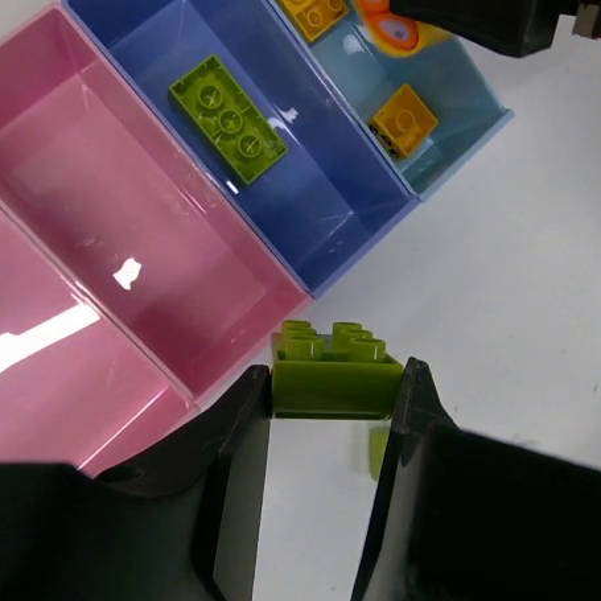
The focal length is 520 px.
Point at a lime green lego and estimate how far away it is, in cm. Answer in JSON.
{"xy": [208, 93], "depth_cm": 28.3}
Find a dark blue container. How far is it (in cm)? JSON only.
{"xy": [332, 197], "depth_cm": 32.3}
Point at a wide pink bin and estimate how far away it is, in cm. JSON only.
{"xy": [44, 124], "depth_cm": 27.2}
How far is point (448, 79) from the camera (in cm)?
29.1
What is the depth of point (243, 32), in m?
0.268
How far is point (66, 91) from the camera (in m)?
0.274
